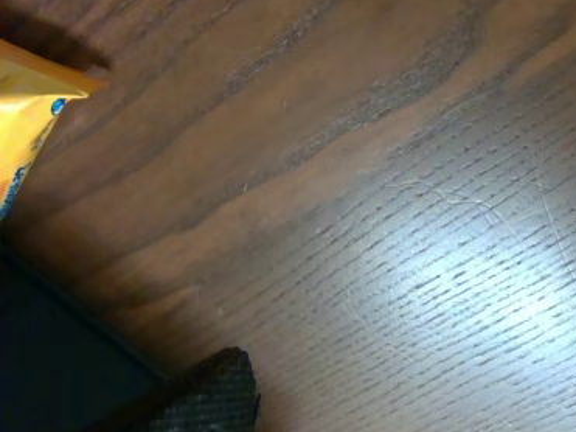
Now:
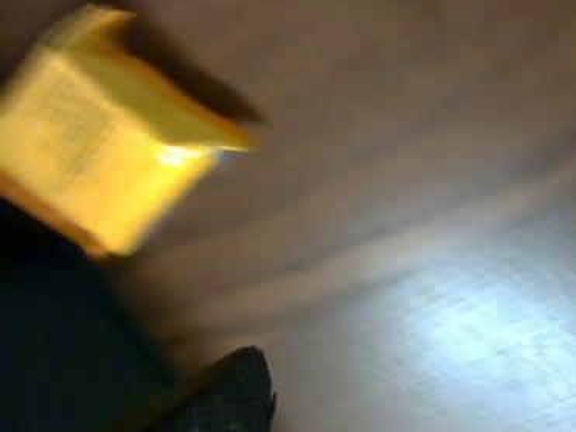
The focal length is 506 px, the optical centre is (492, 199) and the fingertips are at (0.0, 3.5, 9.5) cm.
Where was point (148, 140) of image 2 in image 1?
out of view
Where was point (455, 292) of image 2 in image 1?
[356, 228]
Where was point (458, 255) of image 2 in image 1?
[351, 189]
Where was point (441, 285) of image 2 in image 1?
[339, 222]
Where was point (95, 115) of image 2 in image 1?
out of view
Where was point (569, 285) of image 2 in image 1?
[474, 207]
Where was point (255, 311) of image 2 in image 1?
[156, 277]
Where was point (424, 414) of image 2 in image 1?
[352, 358]
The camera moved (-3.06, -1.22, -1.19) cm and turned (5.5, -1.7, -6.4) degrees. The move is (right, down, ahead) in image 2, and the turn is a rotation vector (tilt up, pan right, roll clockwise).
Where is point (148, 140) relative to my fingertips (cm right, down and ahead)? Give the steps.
Same point in image 1: out of view, so can't triangulate
Estimated depth ≈ 15.1 cm
Right of the camera = (x - centre x) * depth / focal length = (148 - 492) * 15.1 / 506 = -10.3 cm
Down from the camera = (y - centre y) * depth / focal length = (140 - 199) * 15.1 / 506 = -1.8 cm
Offset = (right, down, depth) - fingertips = (-10.3, -1.8, 15.1) - (0.0, 3.5, 9.5) = (-10.3, -5.3, 5.6) cm
If I closed now, would that point be between the fingertips? no
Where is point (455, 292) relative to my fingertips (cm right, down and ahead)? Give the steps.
Same point in image 1: (356, 228)
Lens distortion: small
Without the rotation = (356, 228) rotated by (-5.5, 1.7, 6.4) degrees = (366, 262)
Disparity in x = 366 - 455 = -89 px
Pixels from centre = 366 - 492 = -126 px
Depth = (focal length * move right - pixels from centre * move ahead) / disparity = (506 * (-3.06) - (-126) * (-1.19)) / (-89) = (-1548.36 - 149.94) / (-89) = -1698.3 / (-89) = 19.1 cm
Right of the camera = (x - centre x) * depth / focal length = (455 - 492) * 19.1 / 506 = -1.4 cm
Down from the camera = (y - centre y) * depth / focal length = (292 - 199) * 19.1 / 506 = 3.5 cm
Offset = (right, down, depth) - fingertips = (-1.4, 3.5, 19.1) - (0.0, 3.5, 9.5) = (-1.4, 0.0, 9.6) cm
If I closed now, would that point be between the fingertips? no
